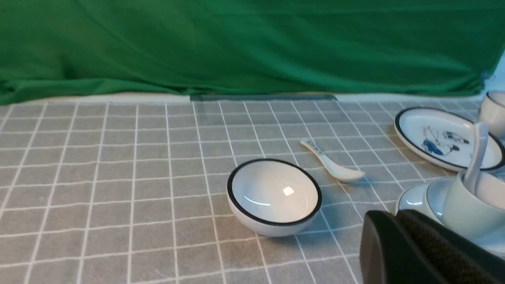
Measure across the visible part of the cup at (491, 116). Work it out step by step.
Physical size: about 8.3 cm
Edges: (491, 91), (491, 133)
Size in pixels = 133 - 91 = 42 px
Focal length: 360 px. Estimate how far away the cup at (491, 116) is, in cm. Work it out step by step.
Distance from the camera = focal length * physical size / size in pixels = 360 * 8.3 / 42 = 71.1 cm
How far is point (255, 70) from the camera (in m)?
0.677
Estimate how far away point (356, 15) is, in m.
0.658
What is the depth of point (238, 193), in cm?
42.6
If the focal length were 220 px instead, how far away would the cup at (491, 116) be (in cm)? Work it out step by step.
Distance from the camera = focal length * physical size / size in pixels = 220 * 8.3 / 42 = 43.5 cm
